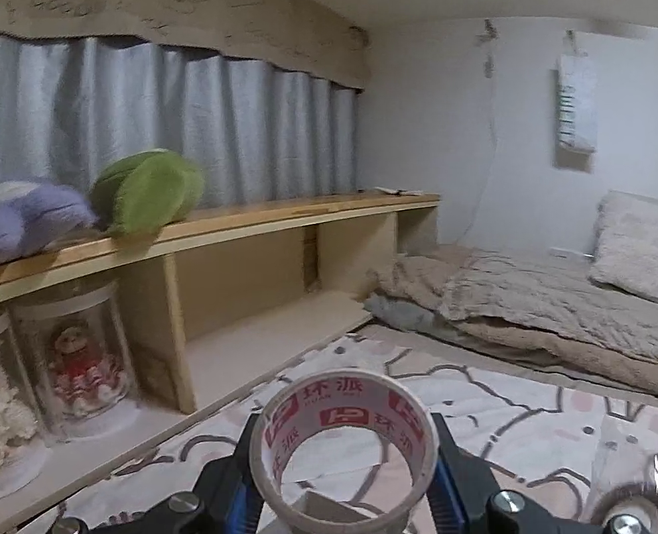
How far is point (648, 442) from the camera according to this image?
1.616 feet

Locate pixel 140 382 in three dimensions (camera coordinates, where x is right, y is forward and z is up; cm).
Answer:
(-31.2, 60.0, -18.1)

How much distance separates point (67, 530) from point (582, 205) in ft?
4.395

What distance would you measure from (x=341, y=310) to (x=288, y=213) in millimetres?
411

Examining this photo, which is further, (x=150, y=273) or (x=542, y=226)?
(x=542, y=226)

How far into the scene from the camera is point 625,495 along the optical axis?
0.120 m

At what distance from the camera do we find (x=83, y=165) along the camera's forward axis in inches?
26.16

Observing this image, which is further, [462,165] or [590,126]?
[462,165]

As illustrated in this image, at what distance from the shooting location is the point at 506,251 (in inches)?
44.38

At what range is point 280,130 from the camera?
3.678 feet

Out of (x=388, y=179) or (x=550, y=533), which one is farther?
(x=388, y=179)

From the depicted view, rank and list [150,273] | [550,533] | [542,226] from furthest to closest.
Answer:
[542,226] → [150,273] → [550,533]

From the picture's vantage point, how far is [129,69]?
70.1 centimetres

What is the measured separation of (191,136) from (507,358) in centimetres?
88.0

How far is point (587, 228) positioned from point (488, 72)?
0.591m

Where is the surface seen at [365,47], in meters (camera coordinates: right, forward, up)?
(0.127, 1.371, 0.832)

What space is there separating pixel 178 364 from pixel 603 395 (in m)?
0.798

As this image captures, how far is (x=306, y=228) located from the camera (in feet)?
3.893

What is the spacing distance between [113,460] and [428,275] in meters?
0.808

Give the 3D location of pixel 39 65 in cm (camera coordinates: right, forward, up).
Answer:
(-53.6, 55.2, 39.9)

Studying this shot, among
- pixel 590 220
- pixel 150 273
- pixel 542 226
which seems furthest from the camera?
pixel 542 226

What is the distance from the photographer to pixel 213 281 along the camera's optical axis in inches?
36.12

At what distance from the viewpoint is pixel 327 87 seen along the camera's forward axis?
124.6 centimetres
